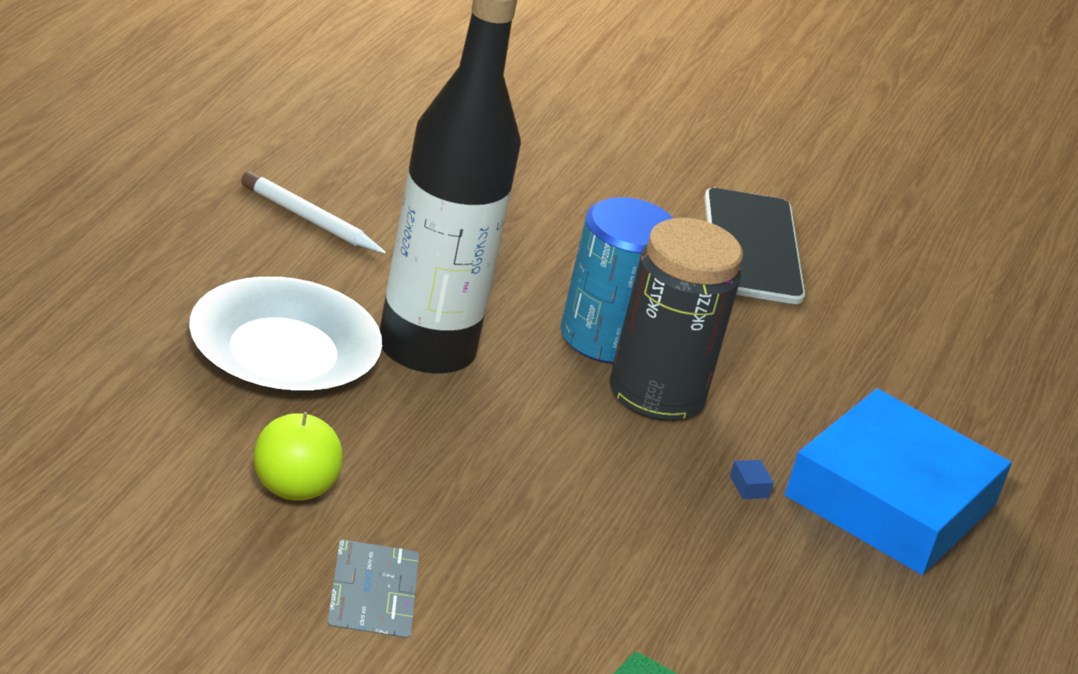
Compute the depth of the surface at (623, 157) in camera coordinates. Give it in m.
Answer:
2.07 m.
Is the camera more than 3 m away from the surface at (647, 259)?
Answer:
No.
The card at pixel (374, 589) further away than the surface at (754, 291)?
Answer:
No.
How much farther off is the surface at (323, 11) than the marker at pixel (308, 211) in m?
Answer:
0.31 m.
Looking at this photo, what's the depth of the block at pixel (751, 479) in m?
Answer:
1.69 m.
